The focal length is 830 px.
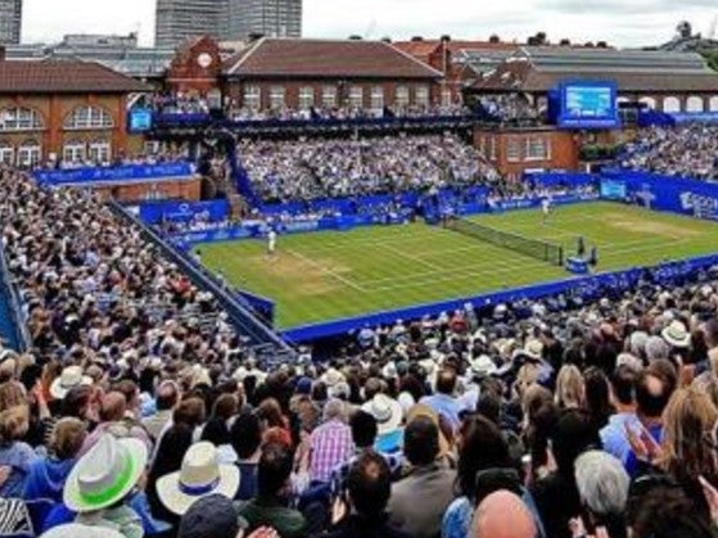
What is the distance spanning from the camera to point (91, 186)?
171 ft

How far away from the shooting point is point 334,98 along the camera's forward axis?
2868 inches

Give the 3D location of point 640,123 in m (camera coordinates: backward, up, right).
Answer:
(-79.73, 13.32, 25.81)

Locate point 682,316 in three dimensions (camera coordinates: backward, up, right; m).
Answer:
(-17.15, -0.97, 6.44)

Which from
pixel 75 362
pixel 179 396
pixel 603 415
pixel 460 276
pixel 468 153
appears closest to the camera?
pixel 603 415

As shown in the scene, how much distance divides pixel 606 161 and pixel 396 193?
85.4 feet

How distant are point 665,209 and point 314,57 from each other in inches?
1242

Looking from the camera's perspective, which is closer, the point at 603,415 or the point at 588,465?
the point at 588,465

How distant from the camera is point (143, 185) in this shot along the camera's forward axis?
2166 inches

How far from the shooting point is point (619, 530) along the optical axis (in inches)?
186

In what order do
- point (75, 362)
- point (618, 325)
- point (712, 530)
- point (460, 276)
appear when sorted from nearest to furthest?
point (712, 530) → point (75, 362) → point (618, 325) → point (460, 276)

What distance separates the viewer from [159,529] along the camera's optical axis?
5.82 m

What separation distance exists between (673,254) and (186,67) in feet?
136

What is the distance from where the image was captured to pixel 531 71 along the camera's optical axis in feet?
262

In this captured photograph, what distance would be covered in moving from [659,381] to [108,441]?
178 inches

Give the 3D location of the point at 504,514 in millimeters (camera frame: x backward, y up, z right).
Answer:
(-3306, -973, 571)

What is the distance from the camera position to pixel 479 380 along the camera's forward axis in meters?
13.3

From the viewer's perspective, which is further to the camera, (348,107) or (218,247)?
(348,107)

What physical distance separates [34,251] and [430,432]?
976 inches

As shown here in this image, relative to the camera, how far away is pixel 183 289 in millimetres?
29450

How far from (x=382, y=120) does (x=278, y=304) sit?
36.7 metres

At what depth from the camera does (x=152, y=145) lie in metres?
61.0

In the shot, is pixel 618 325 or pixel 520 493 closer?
pixel 520 493
